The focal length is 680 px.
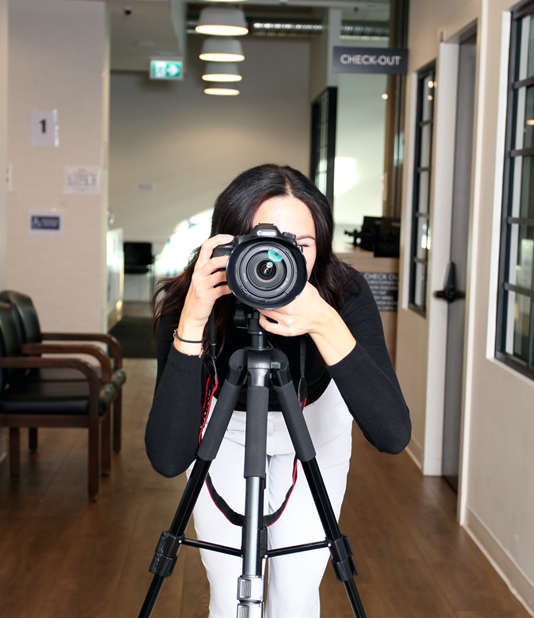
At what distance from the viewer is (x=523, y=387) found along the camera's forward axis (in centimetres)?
226

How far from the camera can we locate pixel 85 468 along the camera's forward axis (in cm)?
342

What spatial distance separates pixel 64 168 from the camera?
5.09 meters

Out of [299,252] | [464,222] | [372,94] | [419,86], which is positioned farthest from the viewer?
[372,94]

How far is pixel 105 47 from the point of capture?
507 centimetres

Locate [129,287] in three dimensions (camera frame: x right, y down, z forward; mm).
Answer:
(-1948, -300, 9570)

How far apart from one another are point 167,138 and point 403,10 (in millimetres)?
4931

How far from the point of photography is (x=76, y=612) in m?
2.14

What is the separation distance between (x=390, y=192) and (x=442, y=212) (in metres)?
2.06

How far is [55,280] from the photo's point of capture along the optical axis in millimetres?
5223

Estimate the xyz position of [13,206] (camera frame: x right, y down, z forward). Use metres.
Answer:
(-1.91, -0.77, 5.11)

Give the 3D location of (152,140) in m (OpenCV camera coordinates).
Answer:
(-1.60, -2.36, 9.47)

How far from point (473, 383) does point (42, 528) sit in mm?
1840

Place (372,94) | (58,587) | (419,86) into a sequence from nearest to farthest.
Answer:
(58,587), (419,86), (372,94)

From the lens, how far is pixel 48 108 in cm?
502

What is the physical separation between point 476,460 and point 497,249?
85 cm

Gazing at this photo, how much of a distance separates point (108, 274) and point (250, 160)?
4.14 meters

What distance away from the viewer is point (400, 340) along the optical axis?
4.05 meters

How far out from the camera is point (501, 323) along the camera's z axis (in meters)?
2.55

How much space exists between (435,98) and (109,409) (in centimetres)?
217

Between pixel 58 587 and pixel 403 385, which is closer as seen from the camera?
pixel 58 587

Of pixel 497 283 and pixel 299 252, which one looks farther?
pixel 497 283

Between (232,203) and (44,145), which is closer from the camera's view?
(232,203)
